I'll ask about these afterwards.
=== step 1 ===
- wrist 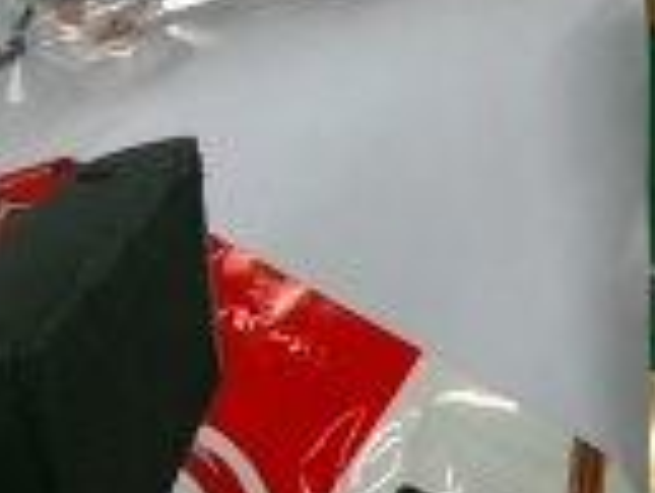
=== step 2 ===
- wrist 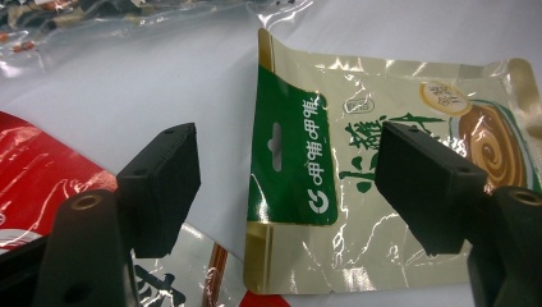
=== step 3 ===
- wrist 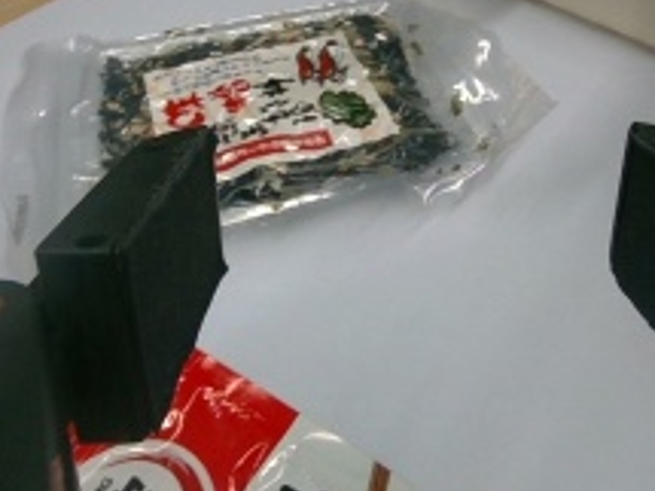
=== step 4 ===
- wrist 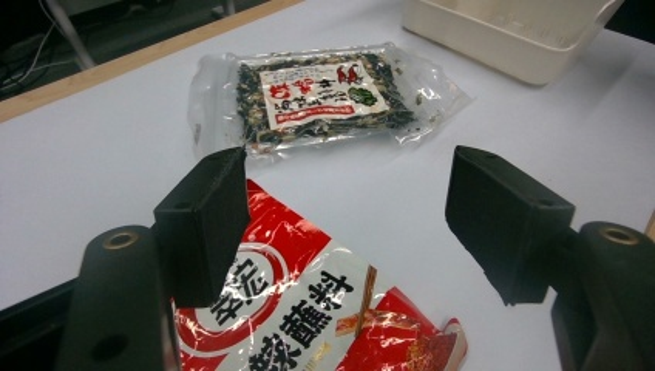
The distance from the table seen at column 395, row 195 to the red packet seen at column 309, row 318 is 0.126 m.
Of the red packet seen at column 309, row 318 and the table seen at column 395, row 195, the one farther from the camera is the table.
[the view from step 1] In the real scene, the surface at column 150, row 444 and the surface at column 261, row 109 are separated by 0.174 m, point to point.
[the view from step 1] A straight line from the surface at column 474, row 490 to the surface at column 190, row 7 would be 0.127 m long.
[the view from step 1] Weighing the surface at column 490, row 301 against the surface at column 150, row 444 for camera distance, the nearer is the surface at column 150, row 444.
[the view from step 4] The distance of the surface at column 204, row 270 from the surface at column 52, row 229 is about 0.261 m.
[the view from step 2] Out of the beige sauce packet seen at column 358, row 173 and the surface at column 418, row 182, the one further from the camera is the beige sauce packet seen at column 358, row 173.
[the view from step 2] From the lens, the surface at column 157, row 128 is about 0.144 m away.
